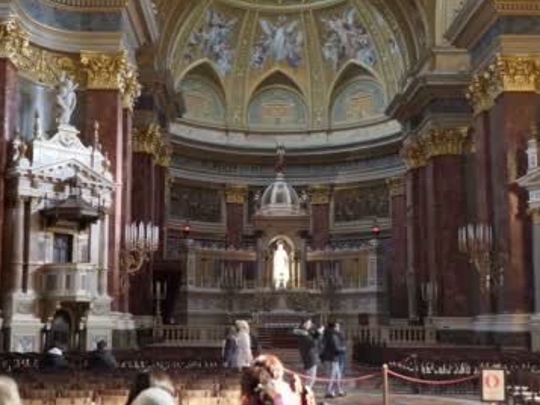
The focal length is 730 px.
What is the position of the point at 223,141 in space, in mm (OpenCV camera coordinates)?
(-2532, -3294, 39480)

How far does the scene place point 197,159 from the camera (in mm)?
38118

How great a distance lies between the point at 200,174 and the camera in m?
38.0

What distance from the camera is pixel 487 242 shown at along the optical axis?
19.7 m

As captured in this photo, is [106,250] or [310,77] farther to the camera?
[310,77]

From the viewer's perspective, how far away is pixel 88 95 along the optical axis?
18.5 metres

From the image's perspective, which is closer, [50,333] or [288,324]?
[50,333]

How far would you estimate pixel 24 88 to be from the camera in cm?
1725

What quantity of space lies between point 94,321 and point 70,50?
6824mm

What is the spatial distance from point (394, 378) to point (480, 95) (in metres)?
8.28

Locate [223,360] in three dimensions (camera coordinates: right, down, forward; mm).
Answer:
(-975, 3283, 15127)

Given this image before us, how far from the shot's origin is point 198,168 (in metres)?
38.1

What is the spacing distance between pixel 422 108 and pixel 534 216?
33.1 ft

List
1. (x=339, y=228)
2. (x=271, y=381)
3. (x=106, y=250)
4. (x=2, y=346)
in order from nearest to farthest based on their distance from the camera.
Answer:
(x=271, y=381)
(x=2, y=346)
(x=106, y=250)
(x=339, y=228)

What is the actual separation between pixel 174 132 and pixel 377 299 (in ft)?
43.4

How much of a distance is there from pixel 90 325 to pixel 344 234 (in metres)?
22.6

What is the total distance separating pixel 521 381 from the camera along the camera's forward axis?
11.6 metres

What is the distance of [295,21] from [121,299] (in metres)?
23.7

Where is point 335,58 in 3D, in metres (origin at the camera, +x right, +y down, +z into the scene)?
(3.47, -7.73, 39.66)

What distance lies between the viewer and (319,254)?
35281 mm

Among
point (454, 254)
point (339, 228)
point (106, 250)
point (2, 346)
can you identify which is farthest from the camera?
point (339, 228)

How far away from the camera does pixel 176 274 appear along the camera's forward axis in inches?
1124

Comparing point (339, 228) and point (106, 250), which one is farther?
point (339, 228)
